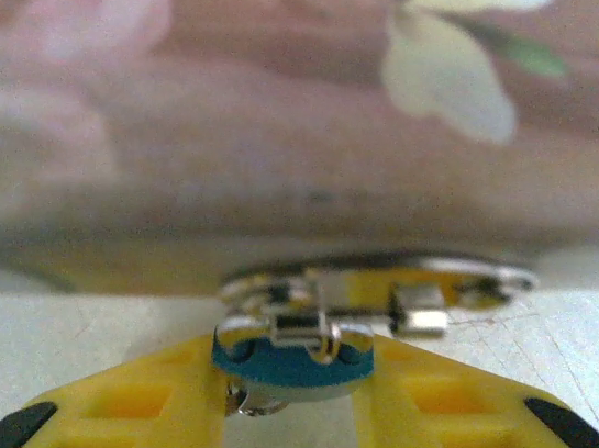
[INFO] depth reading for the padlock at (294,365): 7 cm
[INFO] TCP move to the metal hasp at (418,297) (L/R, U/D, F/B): Right: 1 cm, up: 4 cm and back: 3 cm
